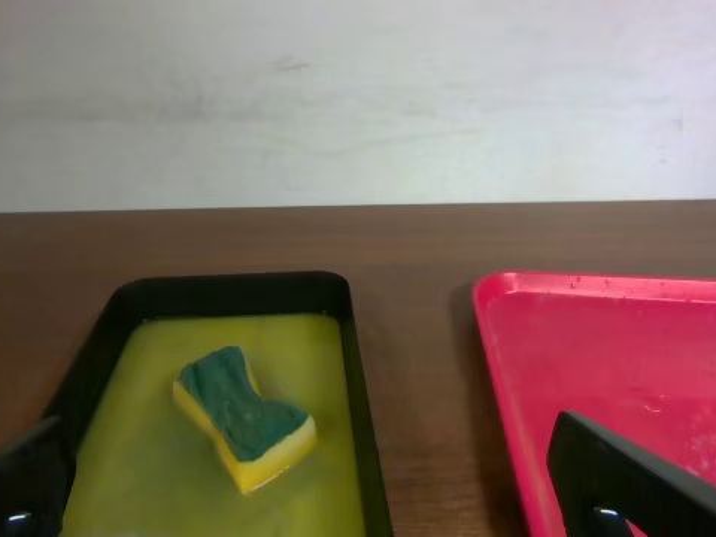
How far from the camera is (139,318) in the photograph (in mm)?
392

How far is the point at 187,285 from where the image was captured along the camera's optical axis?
391 millimetres

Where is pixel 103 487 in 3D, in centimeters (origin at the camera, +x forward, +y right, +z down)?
(26.3, -14.5, 12.5)

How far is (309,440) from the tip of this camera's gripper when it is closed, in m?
0.202

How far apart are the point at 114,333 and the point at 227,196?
293 mm

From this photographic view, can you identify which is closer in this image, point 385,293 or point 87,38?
point 385,293

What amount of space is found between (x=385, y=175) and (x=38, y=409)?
0.447m

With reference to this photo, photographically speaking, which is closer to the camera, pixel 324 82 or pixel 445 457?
pixel 445 457

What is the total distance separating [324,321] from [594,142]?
16.74 inches

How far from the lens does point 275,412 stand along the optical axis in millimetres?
281

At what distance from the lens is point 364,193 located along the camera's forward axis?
62.2 cm

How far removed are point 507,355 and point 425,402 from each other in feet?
0.271

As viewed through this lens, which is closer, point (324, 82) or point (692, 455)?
point (692, 455)

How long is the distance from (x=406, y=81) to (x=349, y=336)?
0.338m

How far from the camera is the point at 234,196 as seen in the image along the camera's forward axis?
0.612m

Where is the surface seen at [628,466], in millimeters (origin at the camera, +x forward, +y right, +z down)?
(77, 41, 30)

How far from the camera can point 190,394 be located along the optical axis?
0.296m

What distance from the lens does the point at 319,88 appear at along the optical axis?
0.554 meters

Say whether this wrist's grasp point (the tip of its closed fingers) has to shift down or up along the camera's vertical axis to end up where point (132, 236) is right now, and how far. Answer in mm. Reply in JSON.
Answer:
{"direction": "up", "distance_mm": 72}

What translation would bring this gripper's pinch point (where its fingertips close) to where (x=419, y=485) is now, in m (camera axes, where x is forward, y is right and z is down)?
(0.185, 0.044, 0.090)

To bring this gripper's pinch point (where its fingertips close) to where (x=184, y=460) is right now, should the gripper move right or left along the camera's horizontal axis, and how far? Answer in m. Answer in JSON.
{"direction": "left", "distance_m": 0.095}

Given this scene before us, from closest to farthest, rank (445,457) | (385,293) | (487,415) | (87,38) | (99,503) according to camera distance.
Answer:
(99,503) < (445,457) < (487,415) < (385,293) < (87,38)

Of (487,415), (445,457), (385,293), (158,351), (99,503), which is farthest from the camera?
(385,293)

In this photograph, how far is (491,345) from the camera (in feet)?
1.224

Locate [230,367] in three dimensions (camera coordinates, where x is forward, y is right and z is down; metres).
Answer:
(0.313, -0.084, 0.065)

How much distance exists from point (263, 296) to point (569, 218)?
0.397 meters

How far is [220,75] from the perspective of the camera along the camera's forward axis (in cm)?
53.8
